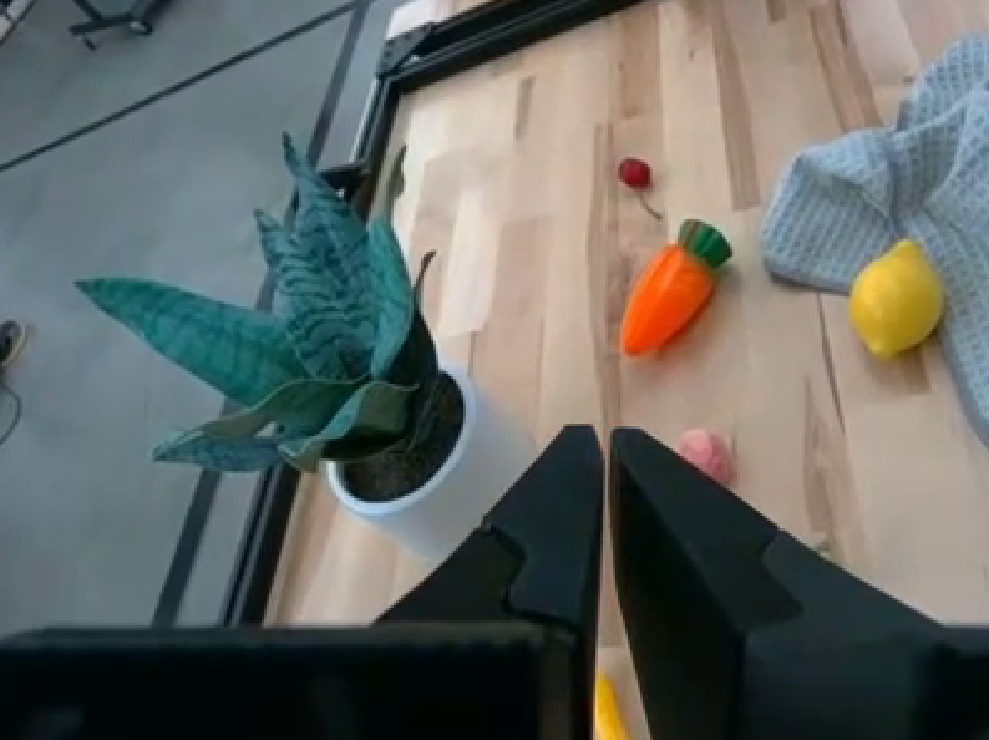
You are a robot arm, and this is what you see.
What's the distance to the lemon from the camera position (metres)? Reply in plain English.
0.400 meters, roughly.
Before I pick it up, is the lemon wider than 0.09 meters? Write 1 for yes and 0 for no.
0
